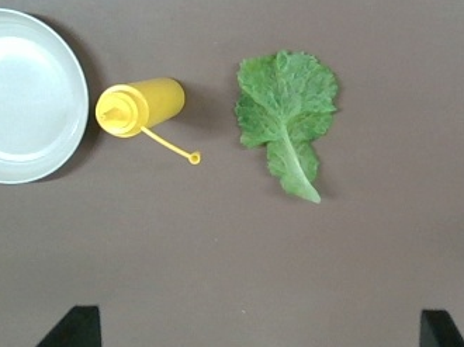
From the wrist cam's viewpoint, getting the tool on the lettuce leaf means going up.
The remaining forward travel before the fingers are even with the lettuce leaf is 439 mm.
